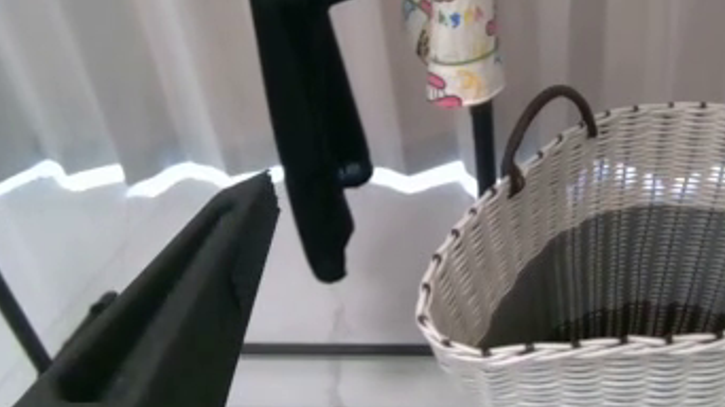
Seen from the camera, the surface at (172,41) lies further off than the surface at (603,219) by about 0.67 m.
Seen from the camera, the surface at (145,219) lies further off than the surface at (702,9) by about 0.40 m.
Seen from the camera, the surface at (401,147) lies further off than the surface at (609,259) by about 0.63 m.
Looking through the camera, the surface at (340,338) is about 1.21 m away.
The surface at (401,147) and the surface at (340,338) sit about 0.48 m from each other.
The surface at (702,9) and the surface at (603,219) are 0.60 m apart.
